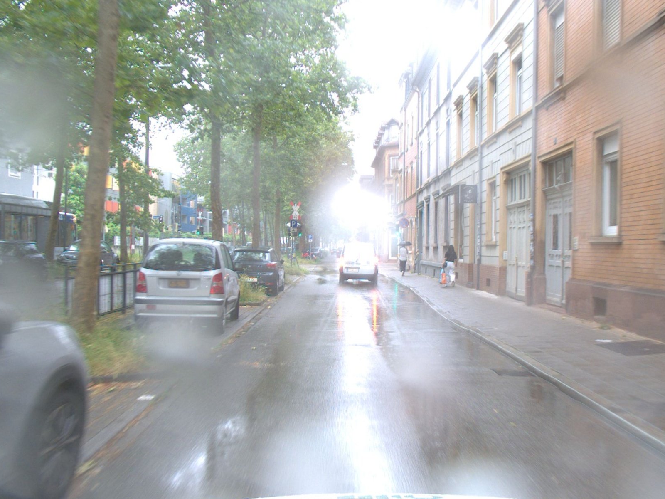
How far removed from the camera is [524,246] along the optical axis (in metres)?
18.7

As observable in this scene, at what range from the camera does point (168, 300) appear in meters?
11.3

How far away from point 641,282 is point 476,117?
14.6 meters

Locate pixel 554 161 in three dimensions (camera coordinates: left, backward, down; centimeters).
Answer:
(-537, -1605, -204)

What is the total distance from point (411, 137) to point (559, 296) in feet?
101

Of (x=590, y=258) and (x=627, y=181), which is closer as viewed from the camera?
(x=627, y=181)

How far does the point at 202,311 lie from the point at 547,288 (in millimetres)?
9032

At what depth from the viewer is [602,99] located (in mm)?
12686

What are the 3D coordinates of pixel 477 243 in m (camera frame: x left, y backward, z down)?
(-5.39, -24.73, -0.20)

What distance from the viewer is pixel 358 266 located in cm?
2952

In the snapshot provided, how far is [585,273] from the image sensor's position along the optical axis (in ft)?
44.2

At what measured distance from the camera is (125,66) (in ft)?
33.9

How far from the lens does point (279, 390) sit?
7184 mm

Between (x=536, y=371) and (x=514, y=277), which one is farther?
(x=514, y=277)

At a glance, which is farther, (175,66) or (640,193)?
(640,193)

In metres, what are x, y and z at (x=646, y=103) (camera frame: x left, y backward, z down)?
(-5.18, -10.87, -2.29)

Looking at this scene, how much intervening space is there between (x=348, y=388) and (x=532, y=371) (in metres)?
2.76

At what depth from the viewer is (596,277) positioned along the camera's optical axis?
42.3 feet

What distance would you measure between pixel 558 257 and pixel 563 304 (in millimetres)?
1124

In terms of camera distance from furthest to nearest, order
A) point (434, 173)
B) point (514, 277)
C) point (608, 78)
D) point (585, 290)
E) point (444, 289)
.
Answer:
point (434, 173), point (444, 289), point (514, 277), point (585, 290), point (608, 78)

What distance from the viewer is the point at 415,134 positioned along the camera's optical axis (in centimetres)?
4245

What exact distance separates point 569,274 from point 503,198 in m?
5.48

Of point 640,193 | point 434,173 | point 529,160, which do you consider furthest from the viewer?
point 434,173
